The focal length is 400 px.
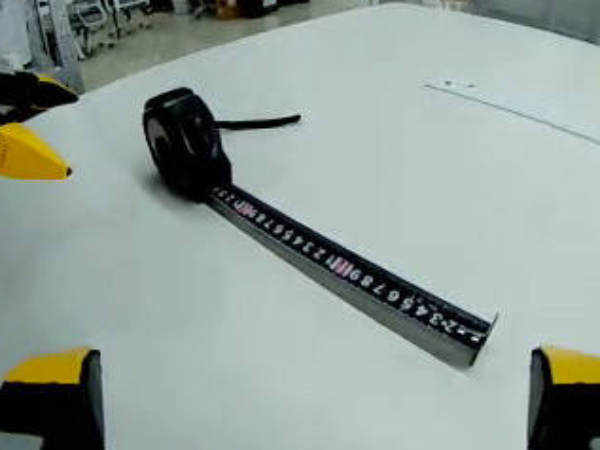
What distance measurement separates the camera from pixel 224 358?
0.22 meters

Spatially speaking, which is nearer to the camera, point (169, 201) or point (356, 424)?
point (356, 424)

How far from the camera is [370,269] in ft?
0.81

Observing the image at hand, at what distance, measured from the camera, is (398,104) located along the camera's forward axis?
1.509 feet

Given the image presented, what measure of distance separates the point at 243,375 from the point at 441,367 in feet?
0.36

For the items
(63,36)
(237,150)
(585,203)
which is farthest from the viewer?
(63,36)

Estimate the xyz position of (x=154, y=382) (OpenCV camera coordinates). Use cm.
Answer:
(-8.3, 9.2, 20.7)

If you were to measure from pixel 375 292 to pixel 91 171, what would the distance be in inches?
12.73

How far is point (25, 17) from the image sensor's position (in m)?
0.90

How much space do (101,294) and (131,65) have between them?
3.50 metres

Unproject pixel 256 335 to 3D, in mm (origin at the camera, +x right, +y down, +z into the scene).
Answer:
(-26, 66, 232)

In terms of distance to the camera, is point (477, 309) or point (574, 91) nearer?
point (477, 309)

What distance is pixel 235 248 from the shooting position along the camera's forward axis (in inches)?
11.42

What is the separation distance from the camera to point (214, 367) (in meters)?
0.21

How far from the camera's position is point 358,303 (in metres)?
0.24

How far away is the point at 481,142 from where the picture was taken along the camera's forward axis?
1.250ft

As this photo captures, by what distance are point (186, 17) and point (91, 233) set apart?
510.7 cm

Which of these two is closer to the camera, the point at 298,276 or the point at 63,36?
the point at 298,276

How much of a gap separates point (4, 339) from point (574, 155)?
542 mm

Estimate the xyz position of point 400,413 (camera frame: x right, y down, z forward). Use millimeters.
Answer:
(50, 99, 186)

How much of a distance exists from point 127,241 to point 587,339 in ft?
1.10

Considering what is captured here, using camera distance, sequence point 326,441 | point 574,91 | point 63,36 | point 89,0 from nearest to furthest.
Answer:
point 326,441, point 574,91, point 63,36, point 89,0

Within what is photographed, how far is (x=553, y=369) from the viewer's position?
0.290ft
